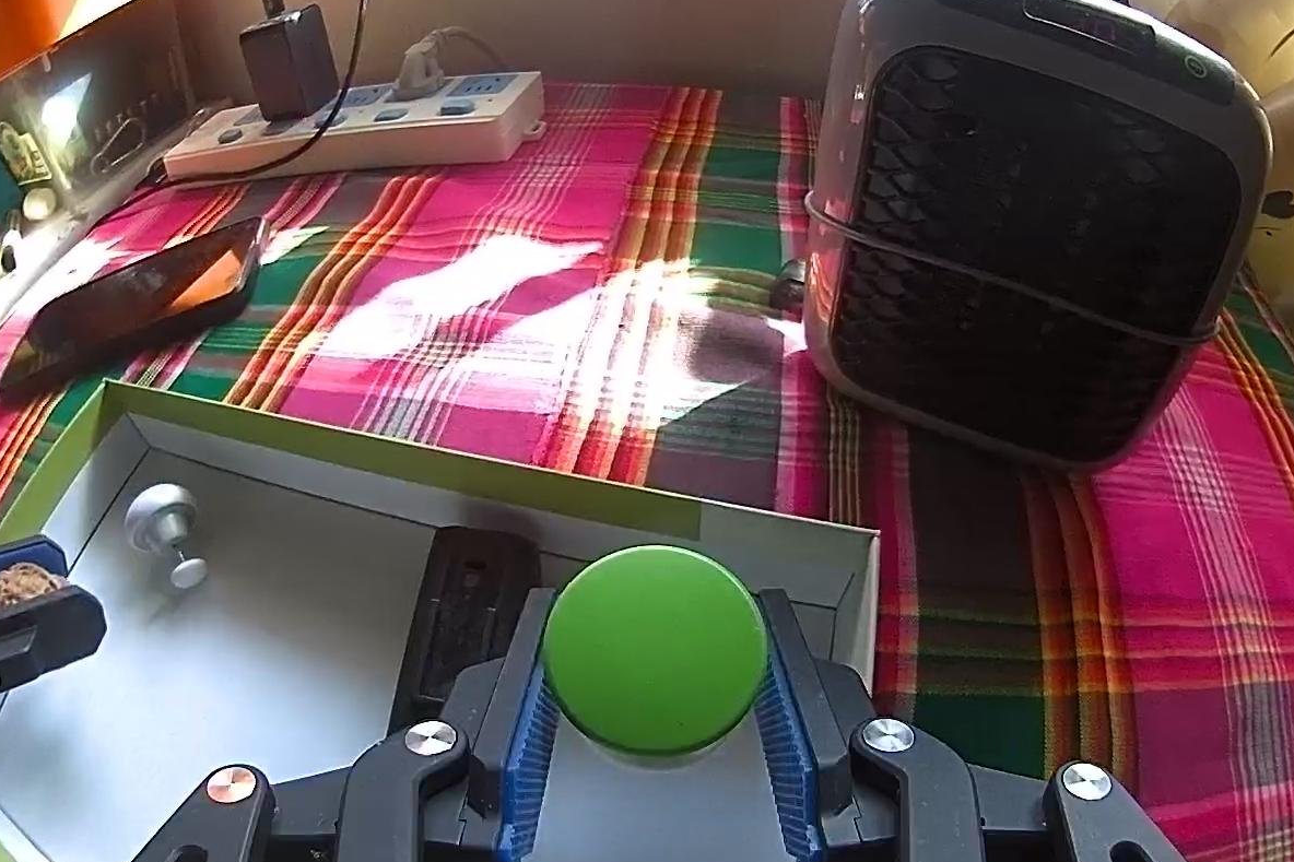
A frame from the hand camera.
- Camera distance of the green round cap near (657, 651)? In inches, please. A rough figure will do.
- Somewhere near 4 inches.
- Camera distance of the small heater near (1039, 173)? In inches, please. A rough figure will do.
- Somewhere near 5 inches.
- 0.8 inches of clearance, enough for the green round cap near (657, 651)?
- No
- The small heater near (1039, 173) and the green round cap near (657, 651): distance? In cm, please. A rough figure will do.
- ~13 centimetres
